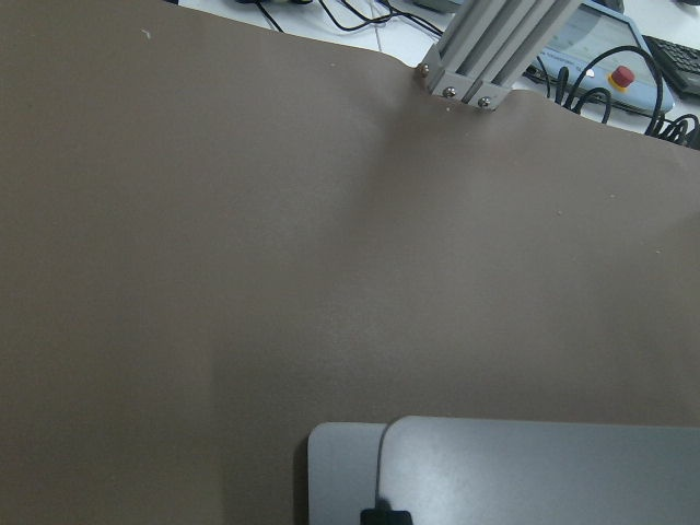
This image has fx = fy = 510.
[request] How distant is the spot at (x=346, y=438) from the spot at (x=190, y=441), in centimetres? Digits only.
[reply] 6.7
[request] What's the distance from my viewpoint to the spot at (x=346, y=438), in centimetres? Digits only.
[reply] 23.1
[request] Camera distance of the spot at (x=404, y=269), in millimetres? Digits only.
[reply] 302
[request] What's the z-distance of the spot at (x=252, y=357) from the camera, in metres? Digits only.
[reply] 0.240
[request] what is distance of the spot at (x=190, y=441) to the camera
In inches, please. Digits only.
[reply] 8.4
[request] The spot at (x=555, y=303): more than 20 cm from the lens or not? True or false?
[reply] True
